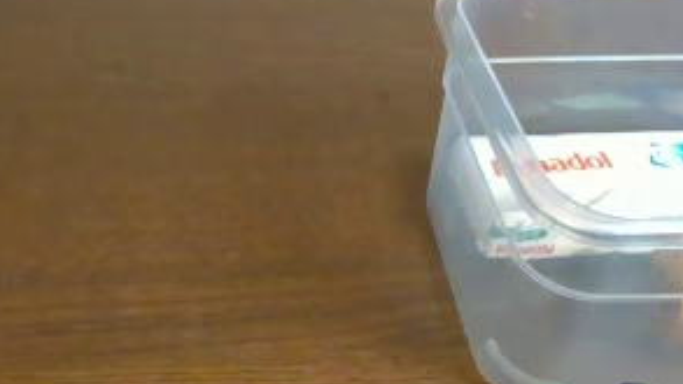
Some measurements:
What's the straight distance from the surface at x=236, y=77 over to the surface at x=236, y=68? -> As the crow flies, the surface at x=236, y=77 to the surface at x=236, y=68 is 0.8 cm.
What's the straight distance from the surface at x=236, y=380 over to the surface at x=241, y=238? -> As the crow flies, the surface at x=236, y=380 to the surface at x=241, y=238 is 6.8 cm.
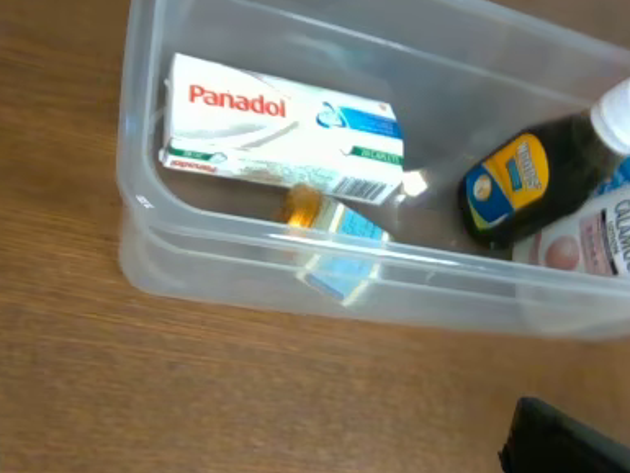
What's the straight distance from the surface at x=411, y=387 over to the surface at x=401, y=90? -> As the crow flies, the surface at x=411, y=387 to the surface at x=401, y=90 is 15.5 cm.
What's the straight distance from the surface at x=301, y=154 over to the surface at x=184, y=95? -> As the crow flies, the surface at x=301, y=154 to the surface at x=184, y=95 is 6.1 cm.
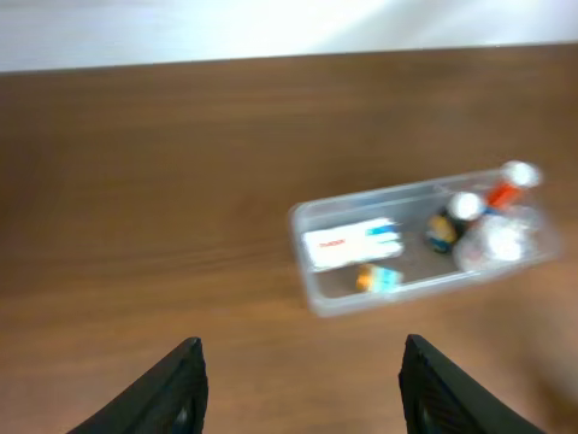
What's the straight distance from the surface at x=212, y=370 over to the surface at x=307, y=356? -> As the crow flies, the surface at x=212, y=370 to the surface at x=307, y=356 is 11.7 cm.
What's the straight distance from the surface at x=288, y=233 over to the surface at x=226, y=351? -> As the crow flies, the surface at x=288, y=233 to the surface at x=226, y=351 is 18.1 cm.
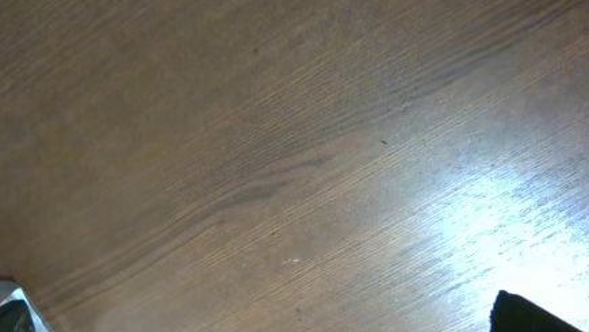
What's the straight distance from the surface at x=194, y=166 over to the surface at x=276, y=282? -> As the crow flies, the surface at x=194, y=166 to the surface at x=276, y=282 is 11.9 cm.
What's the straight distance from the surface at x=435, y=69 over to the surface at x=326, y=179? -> As the crow flies, the surface at x=435, y=69 to the surface at x=326, y=179 is 11.5 cm.
